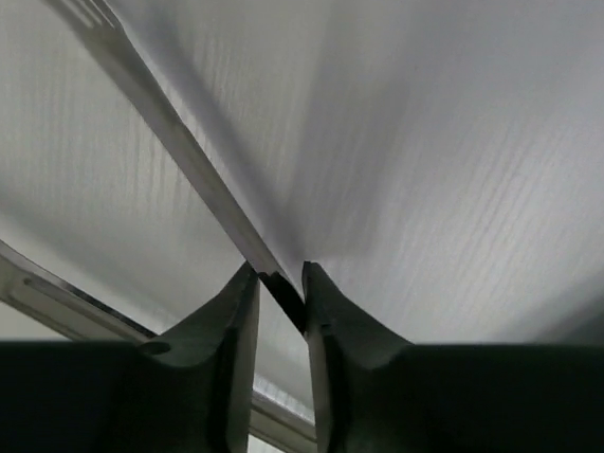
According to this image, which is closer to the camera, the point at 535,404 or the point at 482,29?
the point at 535,404

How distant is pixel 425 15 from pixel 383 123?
1.33 inches

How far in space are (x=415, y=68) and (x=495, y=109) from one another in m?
0.030

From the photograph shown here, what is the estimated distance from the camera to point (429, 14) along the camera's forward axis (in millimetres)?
123

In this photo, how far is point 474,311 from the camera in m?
0.167

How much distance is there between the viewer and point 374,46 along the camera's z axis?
127 mm

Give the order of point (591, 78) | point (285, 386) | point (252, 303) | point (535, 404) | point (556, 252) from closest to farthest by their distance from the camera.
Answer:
point (535, 404) → point (252, 303) → point (591, 78) → point (556, 252) → point (285, 386)

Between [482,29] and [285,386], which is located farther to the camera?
[285,386]

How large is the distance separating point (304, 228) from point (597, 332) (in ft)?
0.420

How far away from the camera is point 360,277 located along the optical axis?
162 millimetres

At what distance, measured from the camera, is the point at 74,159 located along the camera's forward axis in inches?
5.65

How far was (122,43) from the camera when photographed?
12.5 cm

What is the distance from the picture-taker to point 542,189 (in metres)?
0.146

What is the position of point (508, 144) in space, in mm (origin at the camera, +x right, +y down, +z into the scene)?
(69, -28, 139)

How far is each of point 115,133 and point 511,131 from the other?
0.134 m

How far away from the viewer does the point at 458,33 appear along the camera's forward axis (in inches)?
4.93

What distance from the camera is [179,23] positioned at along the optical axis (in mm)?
125

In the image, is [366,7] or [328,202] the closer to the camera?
[366,7]

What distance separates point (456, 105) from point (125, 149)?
0.113m

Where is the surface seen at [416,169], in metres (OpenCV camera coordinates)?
(0.039, -0.020, 0.143)

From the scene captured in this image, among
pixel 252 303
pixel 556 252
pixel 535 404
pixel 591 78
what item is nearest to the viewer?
pixel 535 404

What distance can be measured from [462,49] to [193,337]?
4.49 inches

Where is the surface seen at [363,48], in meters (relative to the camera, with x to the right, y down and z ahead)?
(0.019, -0.055, 0.127)
